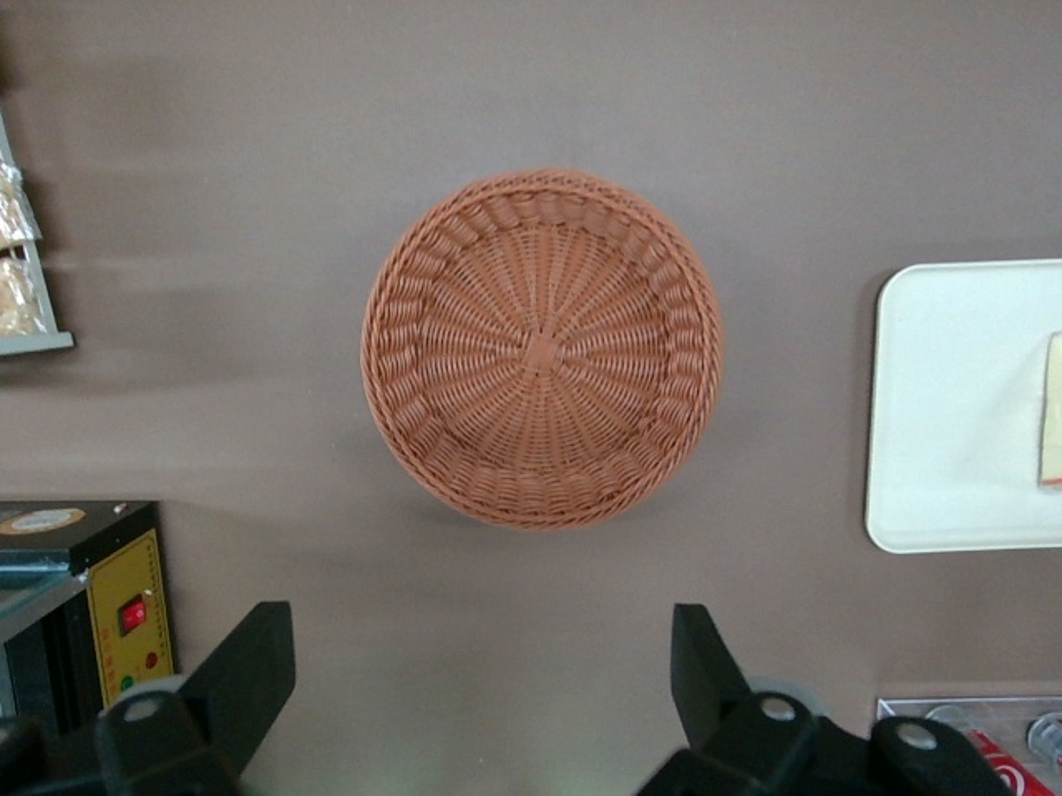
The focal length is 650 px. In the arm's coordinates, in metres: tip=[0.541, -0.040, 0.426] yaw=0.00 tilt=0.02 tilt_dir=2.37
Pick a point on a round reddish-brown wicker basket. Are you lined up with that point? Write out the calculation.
Round reddish-brown wicker basket: pixel (541, 349)
Where the gripper would land: (526, 395)
Gap right in the image ≈ 0.014 m
Gap up in the image ≈ 0.041 m
Image right, in the arm's axes = (cos(yaw), sin(yaw)) = (cos(0.00), sin(0.00)) = (1.000, 0.000)
Image up, in the arm's axes = (-sin(yaw), cos(yaw)) = (0.000, 1.000)
Move = gap right × image right + gap up × image up = 0.014 × (1.000, 0.000) + 0.041 × (0.000, 1.000) = (0.014, 0.041) m
Target = tip + move = (0.541, -0.040) + (0.014, 0.041) = (0.555, 0.001) m
Length of the move = √(0.014² + 0.041²) = 0.043 m
Lined up (within 0.02 m)? 0.043 ≥ 0.02, so no
